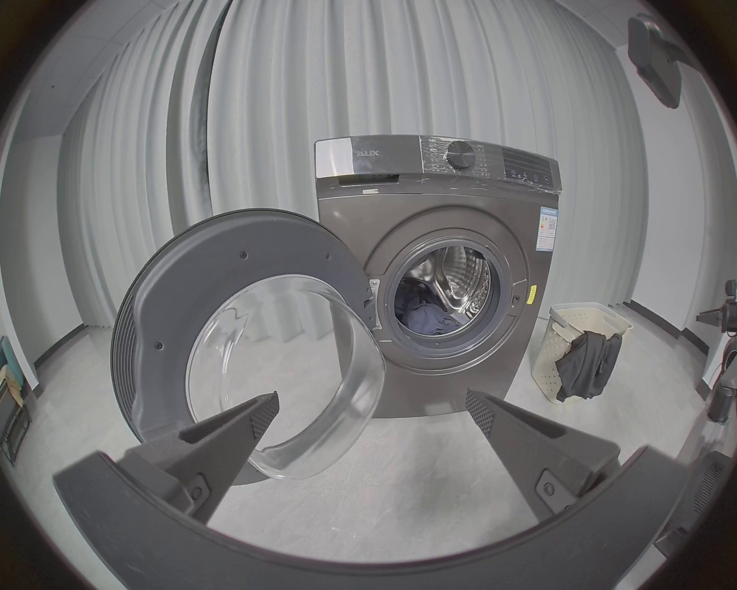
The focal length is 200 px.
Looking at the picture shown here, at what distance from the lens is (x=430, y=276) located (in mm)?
739

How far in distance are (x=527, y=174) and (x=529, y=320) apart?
15.48 inches

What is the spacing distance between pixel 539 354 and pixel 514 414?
96.2cm

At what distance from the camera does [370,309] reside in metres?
0.421

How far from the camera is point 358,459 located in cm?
51.3

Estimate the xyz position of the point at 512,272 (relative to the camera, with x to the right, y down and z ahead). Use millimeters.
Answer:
(365, -53, 435)

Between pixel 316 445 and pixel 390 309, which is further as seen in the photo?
pixel 390 309

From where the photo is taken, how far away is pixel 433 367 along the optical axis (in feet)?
1.786

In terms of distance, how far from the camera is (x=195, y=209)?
0.771m

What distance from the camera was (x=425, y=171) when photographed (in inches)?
13.53

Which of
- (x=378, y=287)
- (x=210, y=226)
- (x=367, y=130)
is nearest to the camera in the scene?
(x=210, y=226)

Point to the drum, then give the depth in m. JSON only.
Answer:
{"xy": [440, 296], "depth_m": 0.772}

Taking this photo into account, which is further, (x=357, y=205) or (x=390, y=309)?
(x=390, y=309)

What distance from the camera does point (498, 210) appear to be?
373 mm

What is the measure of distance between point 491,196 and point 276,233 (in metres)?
0.424

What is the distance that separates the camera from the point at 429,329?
671 mm

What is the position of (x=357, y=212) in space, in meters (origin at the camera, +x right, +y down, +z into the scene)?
(-0.021, -0.165, 0.391)
